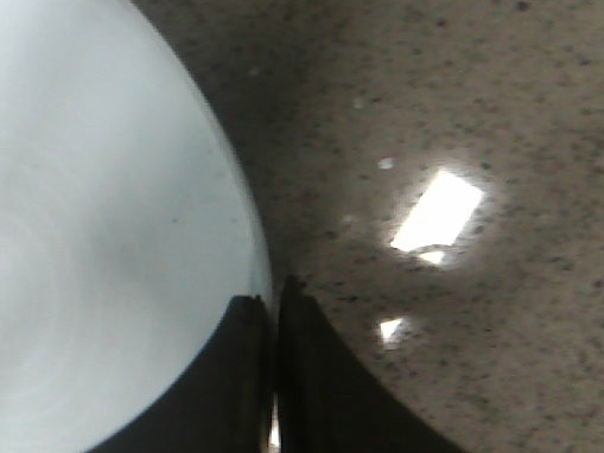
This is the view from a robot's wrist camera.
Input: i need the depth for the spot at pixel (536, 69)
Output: roughly 6.8 inches
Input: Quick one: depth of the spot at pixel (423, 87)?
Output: roughly 6.9 inches
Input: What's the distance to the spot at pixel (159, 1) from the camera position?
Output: roughly 6.8 inches
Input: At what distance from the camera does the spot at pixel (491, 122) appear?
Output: roughly 6.9 inches
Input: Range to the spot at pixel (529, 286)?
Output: roughly 7.0 inches
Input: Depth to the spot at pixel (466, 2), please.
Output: roughly 6.8 inches
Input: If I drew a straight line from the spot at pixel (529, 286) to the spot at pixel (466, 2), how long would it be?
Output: roughly 3.4 inches
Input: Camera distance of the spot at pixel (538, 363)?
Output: roughly 7.1 inches
